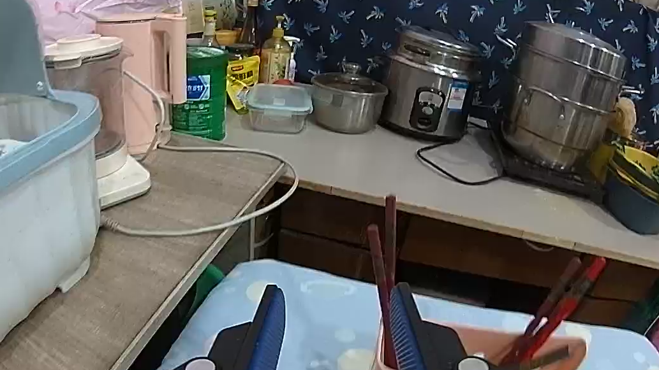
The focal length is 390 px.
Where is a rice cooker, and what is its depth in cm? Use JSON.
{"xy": [432, 78], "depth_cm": 87.1}
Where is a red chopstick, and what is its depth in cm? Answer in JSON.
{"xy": [383, 277], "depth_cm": 27.7}
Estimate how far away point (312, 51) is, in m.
1.227
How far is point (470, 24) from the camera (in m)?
1.031
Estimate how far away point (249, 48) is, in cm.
96.2
